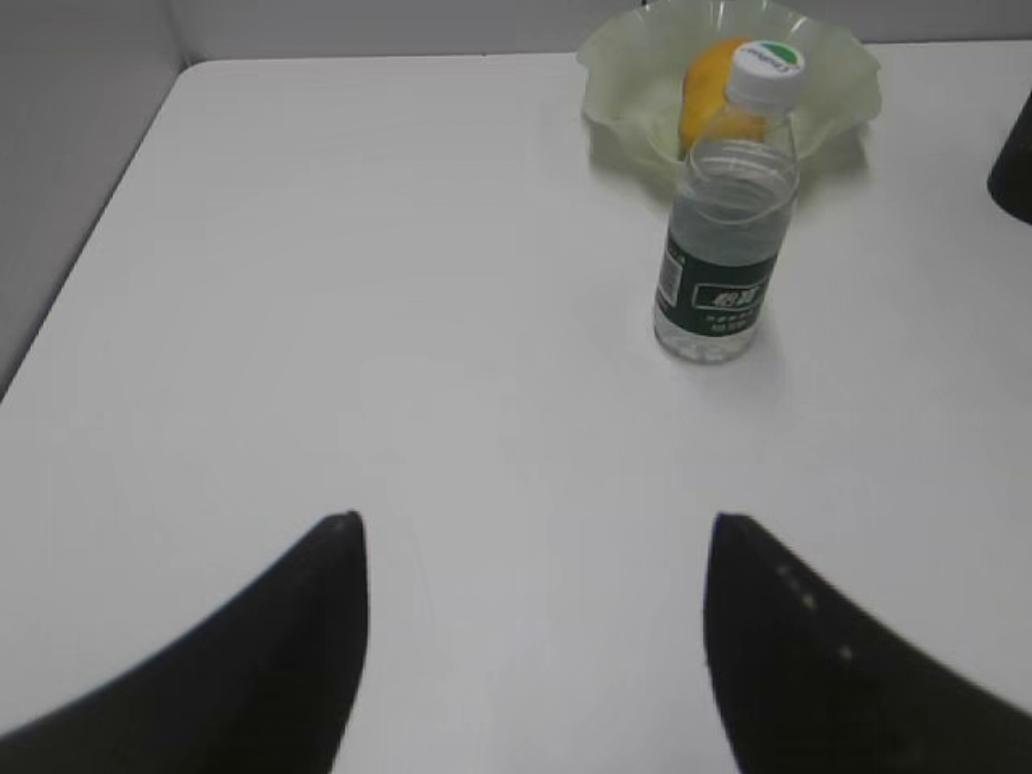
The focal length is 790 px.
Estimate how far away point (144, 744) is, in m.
0.06
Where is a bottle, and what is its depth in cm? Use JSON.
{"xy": [739, 176], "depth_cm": 36.2}
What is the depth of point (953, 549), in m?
0.37
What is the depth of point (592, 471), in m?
0.40
